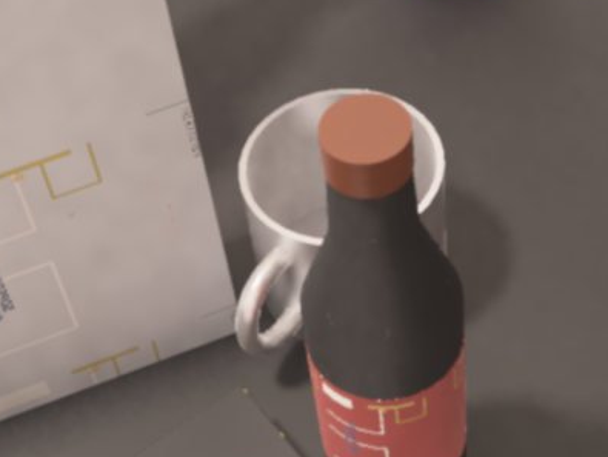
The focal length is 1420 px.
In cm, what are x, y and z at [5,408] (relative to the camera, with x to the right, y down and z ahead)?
(-14.0, 8.4, 66.1)

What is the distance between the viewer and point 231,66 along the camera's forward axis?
796 mm

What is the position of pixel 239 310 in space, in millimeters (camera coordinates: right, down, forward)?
(-28, 35, 617)

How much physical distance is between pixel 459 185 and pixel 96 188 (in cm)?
22.4

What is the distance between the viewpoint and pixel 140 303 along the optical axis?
2.103 ft

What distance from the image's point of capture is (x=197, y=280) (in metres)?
0.644

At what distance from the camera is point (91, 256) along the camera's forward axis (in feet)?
1.983

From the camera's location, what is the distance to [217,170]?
2.462 ft

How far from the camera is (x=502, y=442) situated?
0.635 m

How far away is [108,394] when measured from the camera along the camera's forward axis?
26.40 inches

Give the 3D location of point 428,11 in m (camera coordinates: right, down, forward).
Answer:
(0.071, -0.123, 0.808)

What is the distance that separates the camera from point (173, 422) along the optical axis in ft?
2.158

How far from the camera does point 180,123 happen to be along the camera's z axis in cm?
56.6
